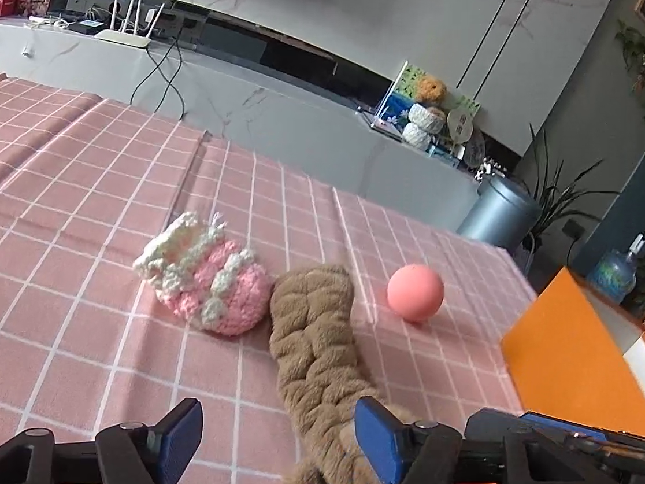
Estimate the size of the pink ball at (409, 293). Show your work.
Physical span ≈ 5.3 cm
Edge pixels: (386, 293), (444, 293)
Span in the image = 444 − 386 = 58 px
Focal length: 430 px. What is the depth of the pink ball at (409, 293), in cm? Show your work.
Distance from the camera = focal length × physical span ÷ span in the image = 430 × 5.3 ÷ 58 = 39.3 cm
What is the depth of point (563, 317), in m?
0.347
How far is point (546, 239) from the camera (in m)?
1.964
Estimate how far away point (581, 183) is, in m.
1.741
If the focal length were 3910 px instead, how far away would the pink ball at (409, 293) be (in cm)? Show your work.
Distance from the camera = focal length × physical span ÷ span in the image = 3910 × 5.3 ÷ 58 = 357.3 cm
